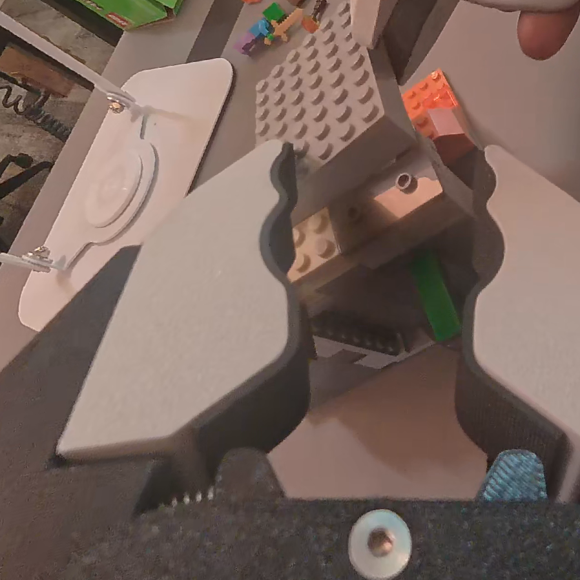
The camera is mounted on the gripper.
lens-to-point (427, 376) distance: 21.7 centimetres
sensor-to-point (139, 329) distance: 8.3 centimetres
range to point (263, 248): 9.4 centimetres
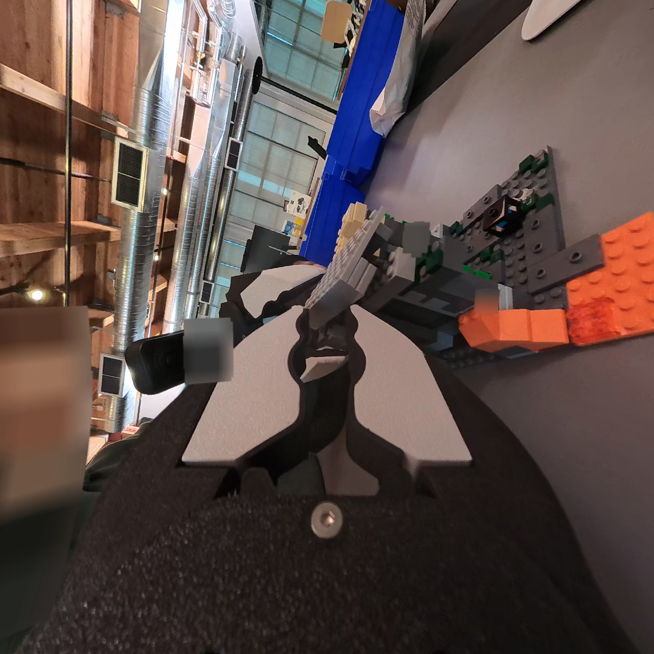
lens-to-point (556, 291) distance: 12.7 centimetres
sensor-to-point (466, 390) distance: 8.1 centimetres
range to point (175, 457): 6.3 centimetres
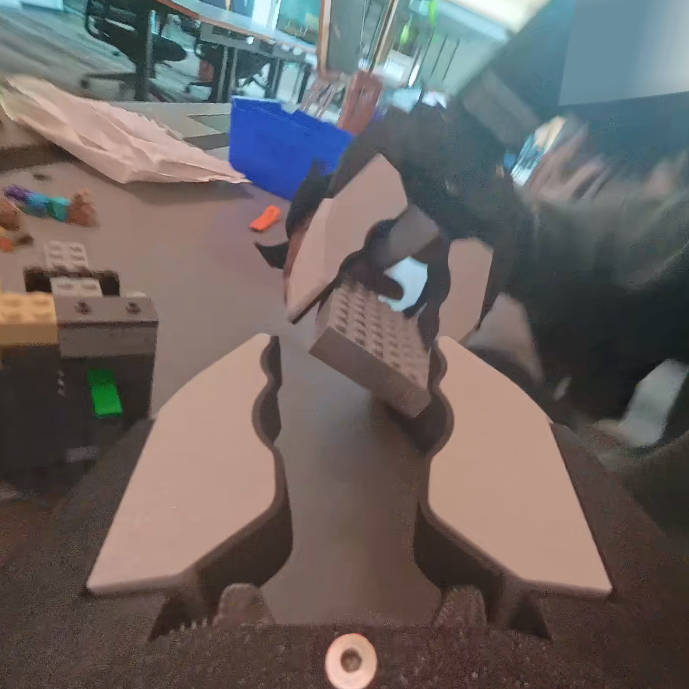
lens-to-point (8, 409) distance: 16.2 centimetres
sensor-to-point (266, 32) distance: 367.2 centimetres
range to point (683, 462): 23.0 centimetres
